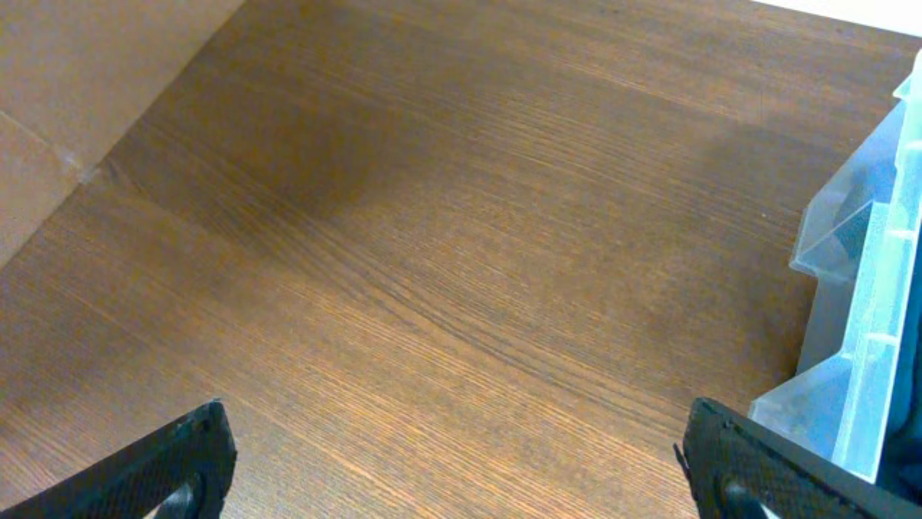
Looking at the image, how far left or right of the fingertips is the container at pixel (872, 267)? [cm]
right by 17.8 cm

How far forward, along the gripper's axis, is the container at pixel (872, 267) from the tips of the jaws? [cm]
10.8 cm

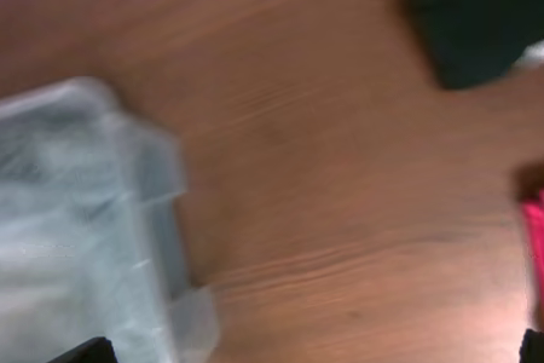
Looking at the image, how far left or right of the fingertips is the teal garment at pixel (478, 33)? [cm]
right by 14.9 cm

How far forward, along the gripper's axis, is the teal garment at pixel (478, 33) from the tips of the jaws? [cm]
30.1 cm

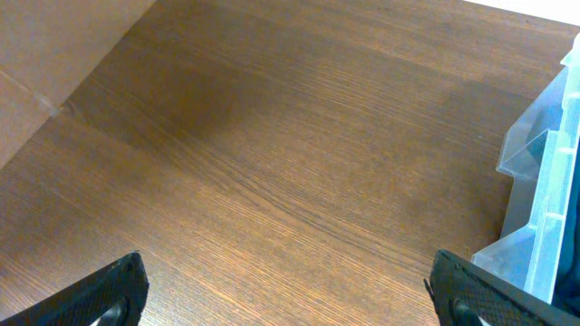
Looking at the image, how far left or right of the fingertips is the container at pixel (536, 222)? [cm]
right by 16.3 cm

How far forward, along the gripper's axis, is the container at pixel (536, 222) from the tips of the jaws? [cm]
8.5 cm

